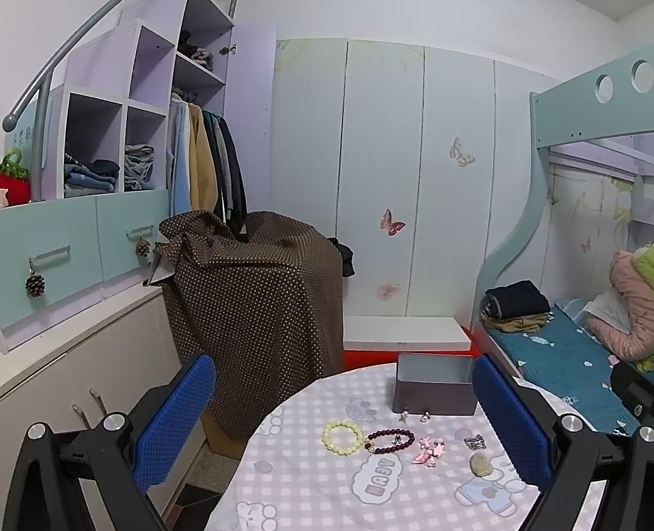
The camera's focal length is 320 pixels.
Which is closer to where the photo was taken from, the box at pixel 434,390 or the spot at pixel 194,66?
box at pixel 434,390
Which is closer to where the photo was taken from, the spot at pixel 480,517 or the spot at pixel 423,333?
spot at pixel 480,517
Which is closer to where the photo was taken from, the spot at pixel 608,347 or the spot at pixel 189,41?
spot at pixel 608,347
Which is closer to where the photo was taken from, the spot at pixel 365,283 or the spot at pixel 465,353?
spot at pixel 465,353
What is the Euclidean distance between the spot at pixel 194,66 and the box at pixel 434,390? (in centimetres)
139.7
